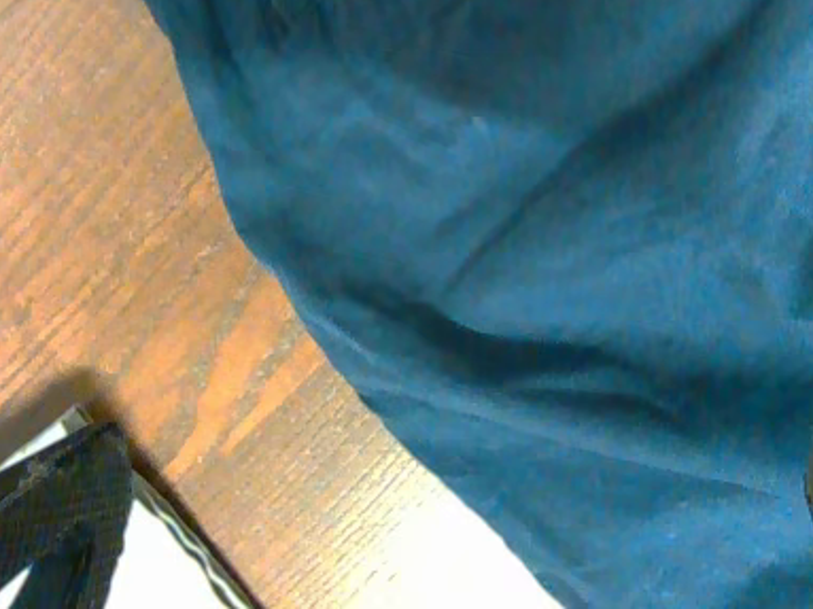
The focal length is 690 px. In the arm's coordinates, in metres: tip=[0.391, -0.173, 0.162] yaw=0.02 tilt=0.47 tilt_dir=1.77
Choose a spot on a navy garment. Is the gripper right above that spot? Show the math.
Navy garment: at (673, 113)
Where the gripper would land: (499, 350)
Gap right in the image ~ 0.046 m
Gap up in the image ~ 0.067 m
Image right, in the arm's axes = (cos(yaw), sin(yaw)) = (cos(0.02), sin(0.02)) = (1.000, 0.020)
Image up, in the arm's axes = (-sin(yaw), cos(yaw)) = (-0.020, 1.000)
Move = gap right * image right + gap up * image up = 0.046 * (1.000, 0.020) + 0.067 * (-0.020, 1.000) = (0.045, 0.068) m
New position = tip + move = (0.391, -0.173) + (0.045, 0.068) = (0.436, -0.105) m
Distance to move = sqrt(0.045**2 + 0.068**2) = 0.082 m
Lined up (within 0.02 m)? 0.082 >= 0.02, so no
